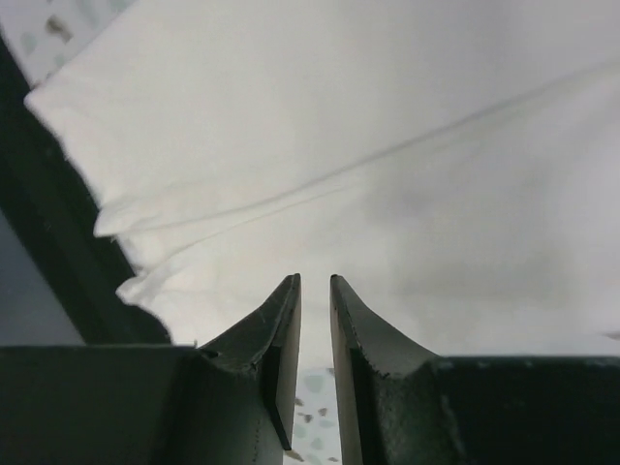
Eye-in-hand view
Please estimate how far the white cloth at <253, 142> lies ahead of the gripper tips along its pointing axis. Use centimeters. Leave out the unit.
9.5
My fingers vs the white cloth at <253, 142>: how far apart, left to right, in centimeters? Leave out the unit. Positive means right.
-3.5
